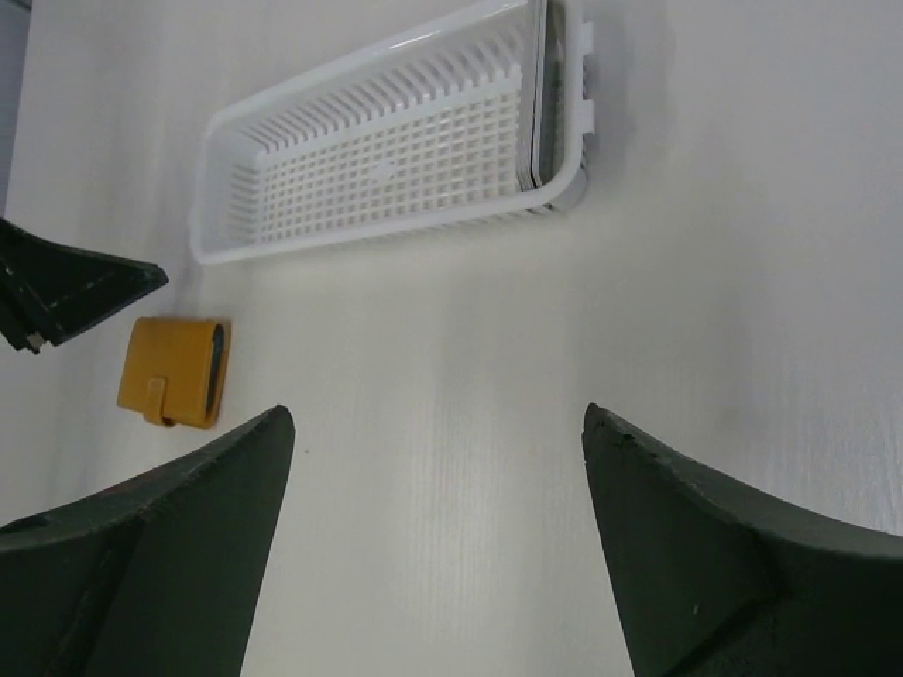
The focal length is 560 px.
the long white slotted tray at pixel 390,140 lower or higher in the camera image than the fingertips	higher
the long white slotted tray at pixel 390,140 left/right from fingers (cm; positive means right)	-3.2
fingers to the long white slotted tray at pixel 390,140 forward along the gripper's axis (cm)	22.7
